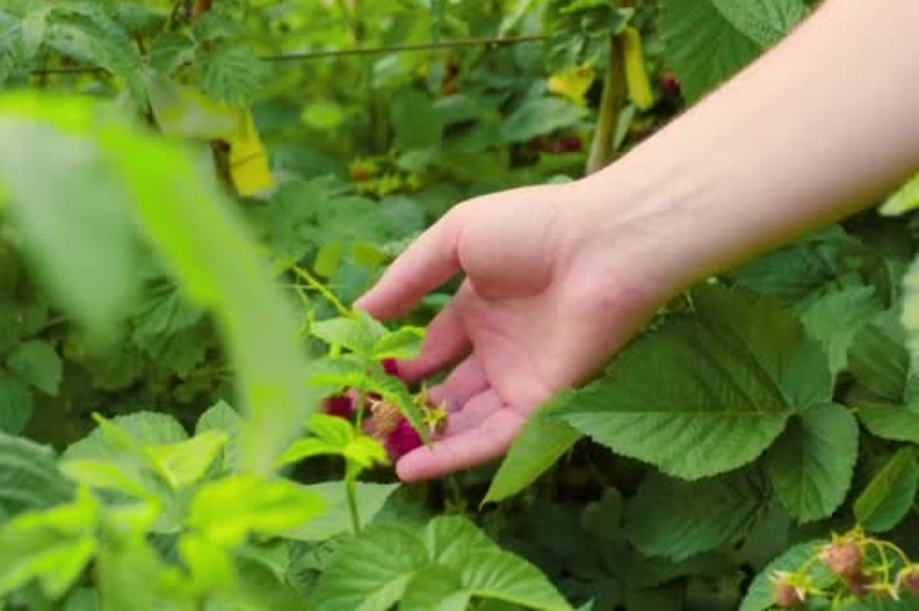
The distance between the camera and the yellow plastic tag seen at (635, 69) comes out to 1.36m.
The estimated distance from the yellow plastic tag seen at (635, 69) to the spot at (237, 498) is 0.68m.
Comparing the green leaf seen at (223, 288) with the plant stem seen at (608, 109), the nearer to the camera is the green leaf.
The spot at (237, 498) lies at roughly 0.76m from the camera.
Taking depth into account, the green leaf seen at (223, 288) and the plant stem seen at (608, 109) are 0.81m apart.
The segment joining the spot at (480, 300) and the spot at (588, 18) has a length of 0.27m.
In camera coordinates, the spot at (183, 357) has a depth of 1.29m.
